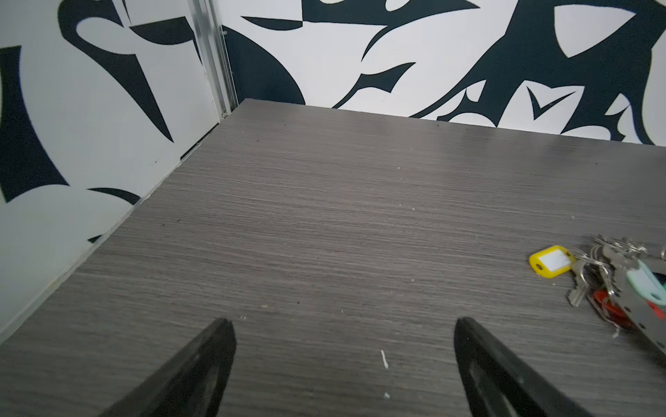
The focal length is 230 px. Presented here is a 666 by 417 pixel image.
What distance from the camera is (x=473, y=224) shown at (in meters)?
0.251

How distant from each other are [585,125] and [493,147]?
0.243 meters

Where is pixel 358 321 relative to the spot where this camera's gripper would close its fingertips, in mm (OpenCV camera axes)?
(13, 34, 78)

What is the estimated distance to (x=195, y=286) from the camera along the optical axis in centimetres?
18.2

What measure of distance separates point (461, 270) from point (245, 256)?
193mm

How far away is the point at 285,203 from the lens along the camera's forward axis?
25.7 cm

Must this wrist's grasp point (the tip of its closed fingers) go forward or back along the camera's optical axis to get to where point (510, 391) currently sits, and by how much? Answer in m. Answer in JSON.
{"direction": "back", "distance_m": 0.024}

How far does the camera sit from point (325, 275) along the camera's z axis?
0.197 m

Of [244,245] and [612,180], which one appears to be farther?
[612,180]

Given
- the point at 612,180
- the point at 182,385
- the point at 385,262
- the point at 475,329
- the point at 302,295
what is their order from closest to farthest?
the point at 182,385 → the point at 475,329 → the point at 302,295 → the point at 385,262 → the point at 612,180

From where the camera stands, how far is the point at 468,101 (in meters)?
0.442

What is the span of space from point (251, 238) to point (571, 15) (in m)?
0.545

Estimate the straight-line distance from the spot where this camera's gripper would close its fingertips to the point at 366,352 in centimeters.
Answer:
8.1

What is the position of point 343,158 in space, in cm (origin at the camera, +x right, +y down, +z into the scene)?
(0.3, -5.3, 32.9)

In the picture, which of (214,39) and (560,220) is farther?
(214,39)

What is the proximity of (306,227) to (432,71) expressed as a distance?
14.25 inches

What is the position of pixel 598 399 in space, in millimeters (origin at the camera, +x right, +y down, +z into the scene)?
(163, 119, 148)

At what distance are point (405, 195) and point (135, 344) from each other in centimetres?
26.3

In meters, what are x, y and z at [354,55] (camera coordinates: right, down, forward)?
(0.023, -0.238, 0.414)

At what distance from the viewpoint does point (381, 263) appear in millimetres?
209

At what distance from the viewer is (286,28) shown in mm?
400

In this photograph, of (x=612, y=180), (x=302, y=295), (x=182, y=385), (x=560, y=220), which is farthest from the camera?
(x=612, y=180)

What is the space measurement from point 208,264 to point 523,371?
0.210m

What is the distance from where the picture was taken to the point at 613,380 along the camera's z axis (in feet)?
0.510

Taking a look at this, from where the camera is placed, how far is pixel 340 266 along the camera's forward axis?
0.668ft

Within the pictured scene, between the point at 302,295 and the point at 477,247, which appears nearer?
the point at 302,295

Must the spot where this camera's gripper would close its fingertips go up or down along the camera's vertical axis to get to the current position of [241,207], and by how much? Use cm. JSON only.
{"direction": "up", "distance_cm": 4.3}
